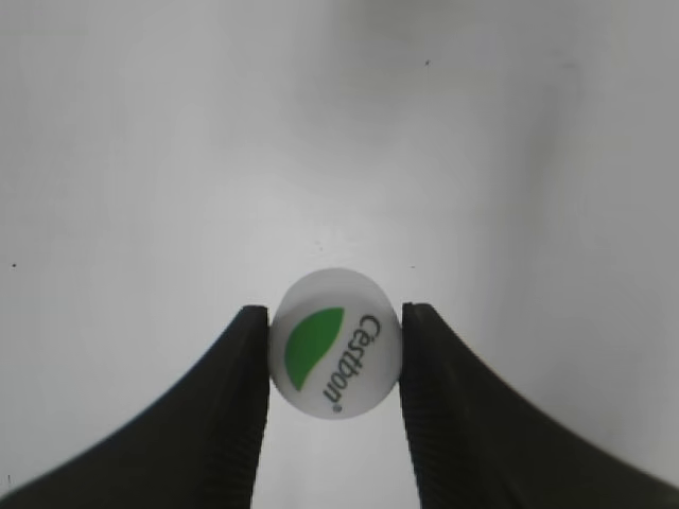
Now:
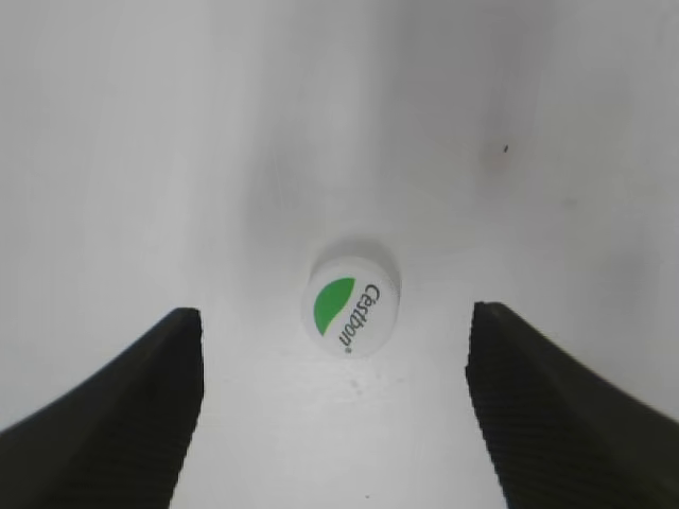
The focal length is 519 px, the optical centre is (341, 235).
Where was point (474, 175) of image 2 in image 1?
[418, 79]
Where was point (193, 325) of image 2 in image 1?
on the gripper
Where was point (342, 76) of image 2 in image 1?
out of view
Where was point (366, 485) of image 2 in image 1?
hidden
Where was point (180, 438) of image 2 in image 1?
on the gripper
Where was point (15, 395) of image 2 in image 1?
[43, 259]
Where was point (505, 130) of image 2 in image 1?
[443, 42]
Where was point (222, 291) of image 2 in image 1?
[213, 174]
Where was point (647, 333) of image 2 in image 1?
[544, 206]
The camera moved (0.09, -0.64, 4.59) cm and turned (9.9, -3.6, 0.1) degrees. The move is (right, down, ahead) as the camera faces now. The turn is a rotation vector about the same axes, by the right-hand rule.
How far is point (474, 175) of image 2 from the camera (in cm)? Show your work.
Same point in image 1: (418, 79)
Lens distortion: small
Without the rotation = (418, 79) rotated by (-9.9, 3.6, -0.1) degrees = (448, 172)
Disparity in x = 448 - 474 = -26 px
Pixels from centre = 448 - 341 = 107 px
Depth = (focal length · move right - pixels from centre · move ahead) / disparity = (519 · 0.09 - 107 · 4.59) / (-26) = (46.71 - 491.13) / (-26) = -444.42 / (-26) = 17.1 cm
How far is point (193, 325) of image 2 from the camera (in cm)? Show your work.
Same point in image 1: it moves with the camera, so can't triangulate
Estimated depth ≈ 11.3 cm
